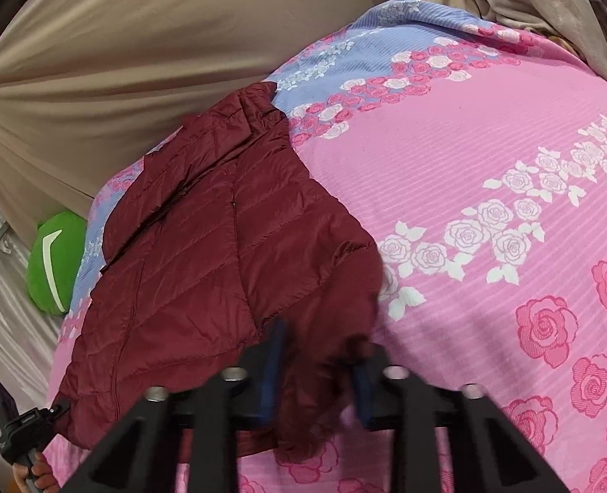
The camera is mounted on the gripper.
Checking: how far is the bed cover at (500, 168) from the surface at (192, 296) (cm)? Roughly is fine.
28 centimetres
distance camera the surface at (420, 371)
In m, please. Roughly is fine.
0.11 metres
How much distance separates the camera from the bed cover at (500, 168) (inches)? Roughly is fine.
6 inches
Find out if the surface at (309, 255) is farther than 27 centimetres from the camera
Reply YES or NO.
NO
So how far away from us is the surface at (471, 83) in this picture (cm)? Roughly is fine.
23 centimetres
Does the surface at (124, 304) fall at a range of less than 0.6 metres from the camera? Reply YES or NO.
YES
